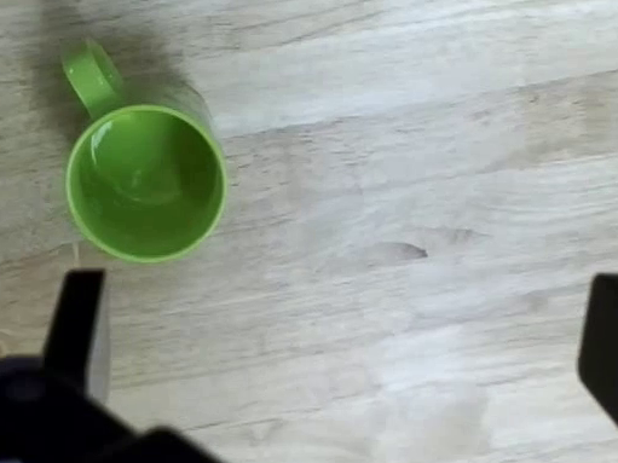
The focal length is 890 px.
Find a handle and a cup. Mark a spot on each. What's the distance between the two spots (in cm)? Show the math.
Handle: at (86, 62), depth ~ 46.3 cm
Cup: at (145, 161), depth ~ 54.5 cm
Difference across the image ~ 5.6 cm
Depth difference = 54.5 - 46.3 = 8.2 cm
Total distance = sqrt(difference across the image**2 + depth difference**2) = sqrt(5.6**2 + 8.2**2) = 9.9 cm
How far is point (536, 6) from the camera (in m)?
0.530
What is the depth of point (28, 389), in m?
0.114
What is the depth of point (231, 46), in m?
0.535
